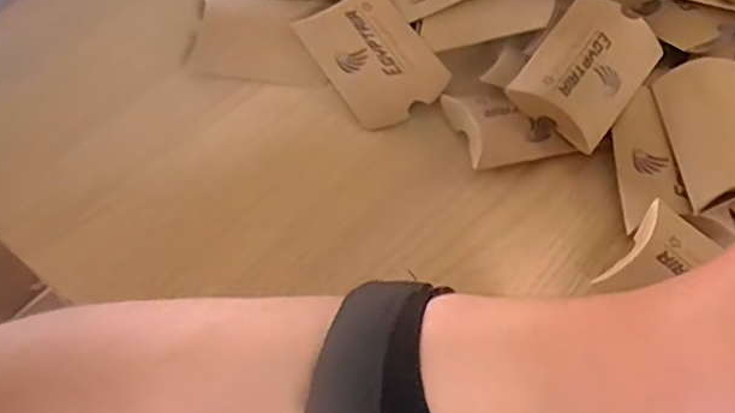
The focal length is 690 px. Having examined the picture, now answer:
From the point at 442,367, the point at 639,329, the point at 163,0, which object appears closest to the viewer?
the point at 639,329

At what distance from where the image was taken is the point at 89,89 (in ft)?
1.363

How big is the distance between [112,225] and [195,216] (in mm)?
40

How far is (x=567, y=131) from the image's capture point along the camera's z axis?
357 mm

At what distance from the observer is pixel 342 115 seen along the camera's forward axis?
1.287 ft

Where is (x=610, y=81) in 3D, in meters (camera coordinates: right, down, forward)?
(0.132, -0.069, 0.360)

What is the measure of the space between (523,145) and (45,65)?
0.916ft

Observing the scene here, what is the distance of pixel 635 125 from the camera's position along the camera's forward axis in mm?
355

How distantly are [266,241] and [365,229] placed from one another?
51 mm

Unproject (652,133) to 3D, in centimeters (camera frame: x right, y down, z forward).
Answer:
(15.3, -3.9, 35.1)

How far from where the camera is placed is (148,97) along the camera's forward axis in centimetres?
41.7

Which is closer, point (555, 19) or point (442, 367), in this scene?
point (442, 367)

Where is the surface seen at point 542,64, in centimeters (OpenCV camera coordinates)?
(9.6, -7.8, 36.6)

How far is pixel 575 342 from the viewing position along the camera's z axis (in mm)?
173

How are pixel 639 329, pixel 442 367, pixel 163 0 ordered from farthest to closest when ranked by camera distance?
pixel 163 0, pixel 442 367, pixel 639 329

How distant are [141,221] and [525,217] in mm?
197

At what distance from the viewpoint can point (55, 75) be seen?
16.62 inches

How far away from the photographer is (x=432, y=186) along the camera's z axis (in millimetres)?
373

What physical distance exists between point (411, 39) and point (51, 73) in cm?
20.7

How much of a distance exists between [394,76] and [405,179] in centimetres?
6.2

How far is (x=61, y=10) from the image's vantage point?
445 millimetres

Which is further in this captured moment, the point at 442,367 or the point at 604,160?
the point at 604,160

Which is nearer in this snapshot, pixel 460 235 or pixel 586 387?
pixel 586 387
